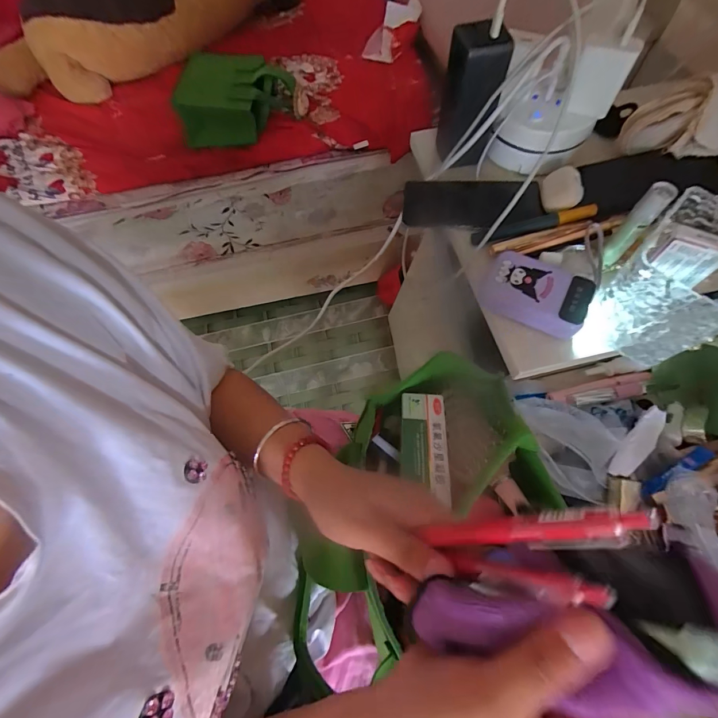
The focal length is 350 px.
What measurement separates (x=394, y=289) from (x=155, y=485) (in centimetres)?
98.6

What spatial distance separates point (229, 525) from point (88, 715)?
0.102 metres

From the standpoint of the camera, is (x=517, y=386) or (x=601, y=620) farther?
(x=517, y=386)

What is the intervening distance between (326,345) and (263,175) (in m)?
0.531

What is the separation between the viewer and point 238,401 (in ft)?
1.106

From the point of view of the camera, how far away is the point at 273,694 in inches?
11.61

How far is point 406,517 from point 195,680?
0.145 meters

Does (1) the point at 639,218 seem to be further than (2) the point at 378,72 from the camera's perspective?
No

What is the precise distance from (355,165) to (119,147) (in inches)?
23.77

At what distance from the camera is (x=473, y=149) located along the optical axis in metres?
0.430

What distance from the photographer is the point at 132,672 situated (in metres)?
0.175

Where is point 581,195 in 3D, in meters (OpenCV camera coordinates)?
(0.243, -0.179, 0.387)

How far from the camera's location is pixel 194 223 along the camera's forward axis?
90.5cm

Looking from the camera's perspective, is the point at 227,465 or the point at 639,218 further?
the point at 639,218

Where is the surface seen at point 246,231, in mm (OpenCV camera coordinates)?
(-314, -354, 982)

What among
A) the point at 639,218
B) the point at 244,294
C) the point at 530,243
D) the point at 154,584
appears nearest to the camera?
the point at 154,584

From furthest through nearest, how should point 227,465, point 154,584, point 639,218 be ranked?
1. point 639,218
2. point 227,465
3. point 154,584

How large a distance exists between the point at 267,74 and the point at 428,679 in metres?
1.084

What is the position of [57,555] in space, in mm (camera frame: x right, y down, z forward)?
(-145, 94, 169)

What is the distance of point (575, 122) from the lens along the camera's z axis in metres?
0.391

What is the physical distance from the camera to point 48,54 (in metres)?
0.952

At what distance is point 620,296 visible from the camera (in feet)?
0.985

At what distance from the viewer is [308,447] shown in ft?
0.906
